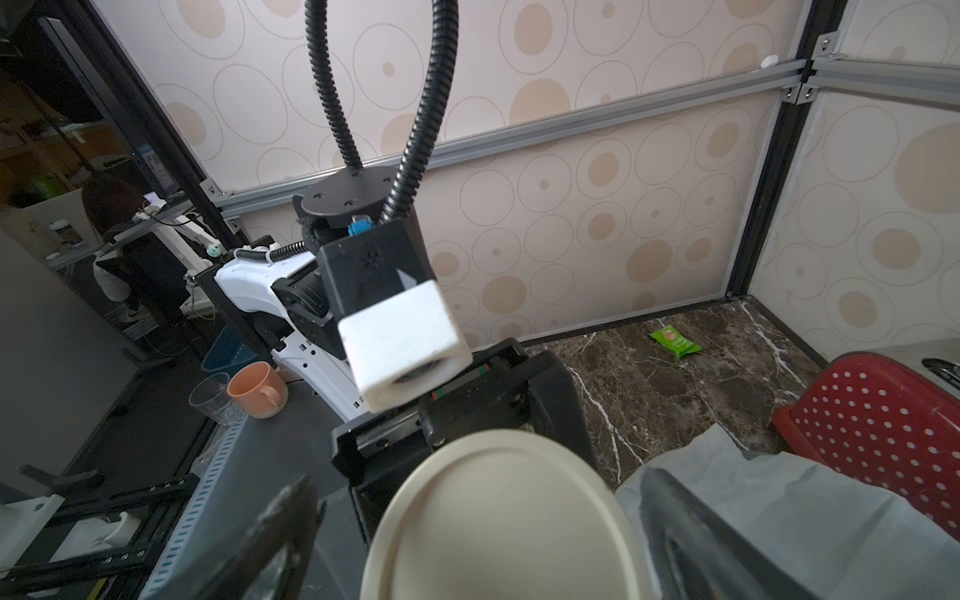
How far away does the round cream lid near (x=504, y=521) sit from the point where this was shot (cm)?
From the viewpoint of this photo, the round cream lid near (x=504, y=521) is 9.4 centimetres away.

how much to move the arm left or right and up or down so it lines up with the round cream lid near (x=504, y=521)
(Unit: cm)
For the TCP to aim directly at the round cream lid near (x=504, y=521), the required in-plane correction is 0.7 centimetres right and 0.6 centimetres down.

